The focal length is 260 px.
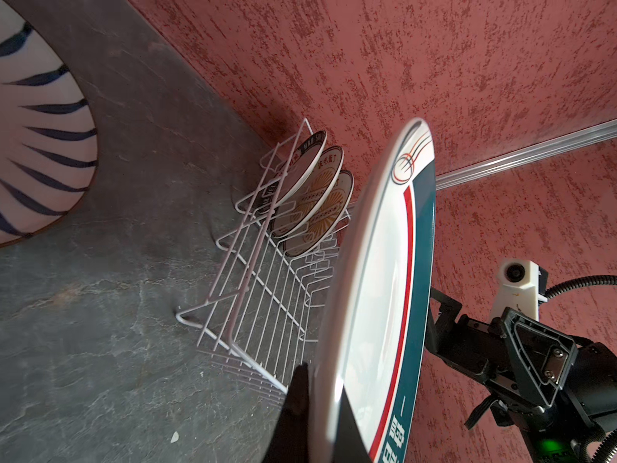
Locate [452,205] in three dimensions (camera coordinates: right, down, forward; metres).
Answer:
(0.474, -0.078, 0.842)

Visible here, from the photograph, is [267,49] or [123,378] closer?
[123,378]

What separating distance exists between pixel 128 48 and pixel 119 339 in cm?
31.9

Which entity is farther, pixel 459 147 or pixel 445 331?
pixel 459 147

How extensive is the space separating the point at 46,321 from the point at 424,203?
0.985 feet

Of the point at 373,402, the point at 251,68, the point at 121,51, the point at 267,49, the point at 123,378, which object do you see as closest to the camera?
the point at 373,402

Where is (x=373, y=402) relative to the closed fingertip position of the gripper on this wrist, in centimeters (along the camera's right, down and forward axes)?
(4.1, 5.5, 7.6)

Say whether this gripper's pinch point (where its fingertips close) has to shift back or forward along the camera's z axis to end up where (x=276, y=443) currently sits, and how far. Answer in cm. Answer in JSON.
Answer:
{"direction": "back", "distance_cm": 3.2}

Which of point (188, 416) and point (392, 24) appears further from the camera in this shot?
point (392, 24)

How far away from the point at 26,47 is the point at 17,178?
0.361 ft

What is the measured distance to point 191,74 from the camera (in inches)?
16.60

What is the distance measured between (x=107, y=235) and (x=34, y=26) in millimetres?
187

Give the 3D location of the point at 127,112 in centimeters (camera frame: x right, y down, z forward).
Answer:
(-20.9, -12.9, 30.7)

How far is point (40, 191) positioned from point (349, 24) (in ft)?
1.424

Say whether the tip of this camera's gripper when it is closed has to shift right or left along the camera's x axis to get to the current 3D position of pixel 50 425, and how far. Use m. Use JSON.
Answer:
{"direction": "left", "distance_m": 0.189}

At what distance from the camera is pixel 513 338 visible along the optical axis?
0.711 ft

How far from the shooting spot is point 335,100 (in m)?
0.535

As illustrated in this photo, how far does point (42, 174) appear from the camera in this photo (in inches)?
8.58

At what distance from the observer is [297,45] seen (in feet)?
1.411

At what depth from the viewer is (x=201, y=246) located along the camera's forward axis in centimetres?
36.1

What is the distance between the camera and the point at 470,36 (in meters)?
0.432

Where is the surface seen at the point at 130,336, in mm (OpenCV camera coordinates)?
(-172, 95, 257)

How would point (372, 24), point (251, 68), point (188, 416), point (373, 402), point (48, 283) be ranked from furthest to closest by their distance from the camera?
point (251, 68)
point (372, 24)
point (188, 416)
point (48, 283)
point (373, 402)

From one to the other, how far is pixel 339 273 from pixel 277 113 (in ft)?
1.774

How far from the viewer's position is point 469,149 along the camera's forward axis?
2.406 feet

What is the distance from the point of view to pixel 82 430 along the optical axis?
210 mm

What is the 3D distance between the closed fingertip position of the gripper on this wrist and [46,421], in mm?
229
